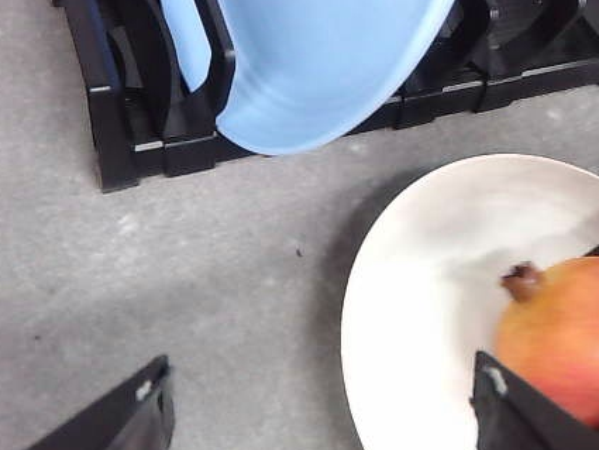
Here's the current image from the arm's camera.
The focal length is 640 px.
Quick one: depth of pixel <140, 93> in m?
0.312 m
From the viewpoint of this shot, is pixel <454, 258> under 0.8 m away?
Yes
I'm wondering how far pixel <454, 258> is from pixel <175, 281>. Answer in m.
0.139 m
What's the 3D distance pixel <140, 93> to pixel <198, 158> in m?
0.043 m
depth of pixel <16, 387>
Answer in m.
0.263 m
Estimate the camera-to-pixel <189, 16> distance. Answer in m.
0.321 m
